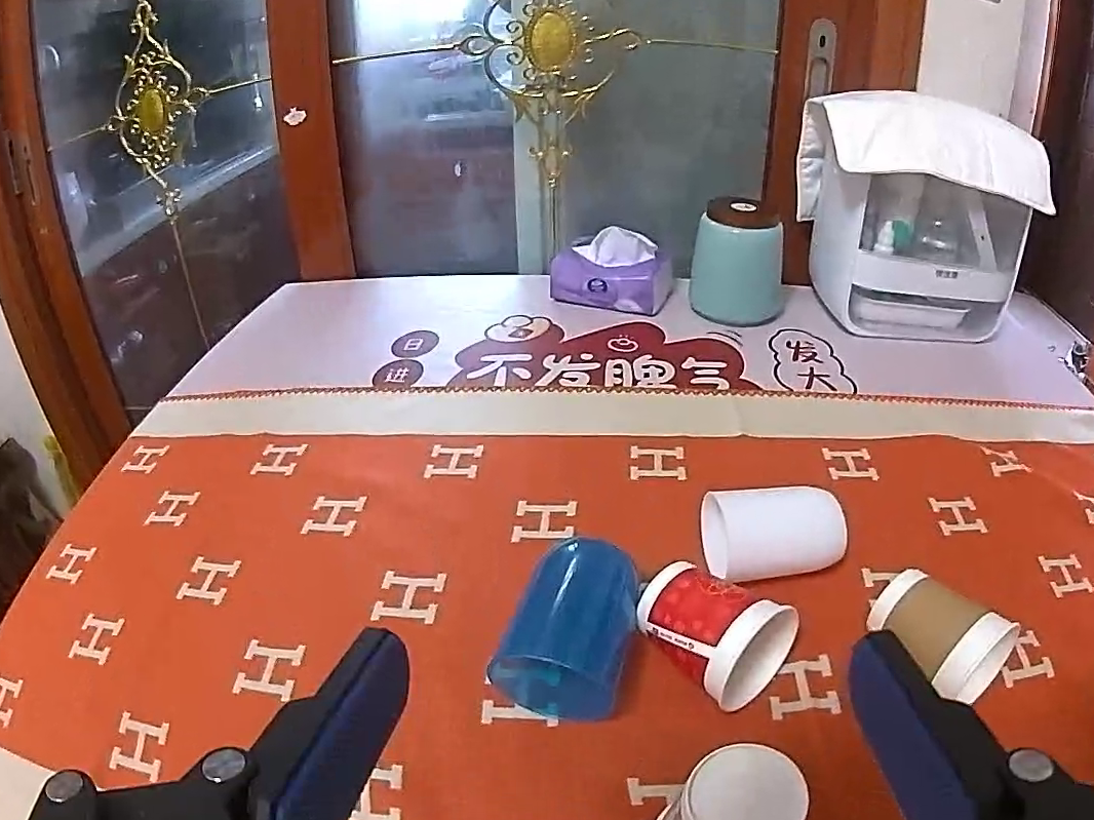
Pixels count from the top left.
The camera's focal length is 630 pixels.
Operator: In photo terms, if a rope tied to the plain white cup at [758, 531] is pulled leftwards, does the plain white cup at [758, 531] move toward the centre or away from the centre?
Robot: toward the centre
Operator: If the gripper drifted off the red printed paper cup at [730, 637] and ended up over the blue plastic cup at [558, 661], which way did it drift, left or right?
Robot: left
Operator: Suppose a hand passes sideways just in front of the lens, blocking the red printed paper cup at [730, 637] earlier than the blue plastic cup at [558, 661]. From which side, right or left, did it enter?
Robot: right
